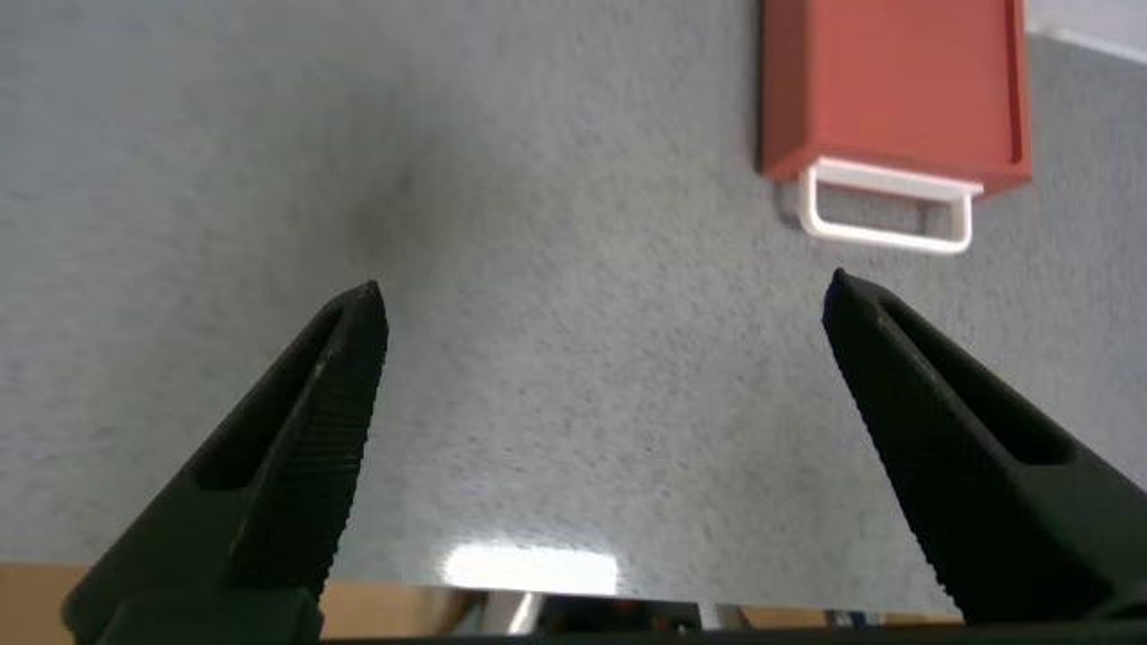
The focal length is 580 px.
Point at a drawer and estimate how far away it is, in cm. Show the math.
Pixel: (895, 88)
Opposite edges: (758, 128), (1029, 128)
Apparent size = 1029 - 758 = 271 px
True size ≈ 20.8 cm
Distance from the camera = focal length × true size / apparent size = 580 × 20.8 / 271 = 44.5 cm
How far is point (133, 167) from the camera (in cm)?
39.8
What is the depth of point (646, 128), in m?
0.48
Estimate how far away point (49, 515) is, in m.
0.36
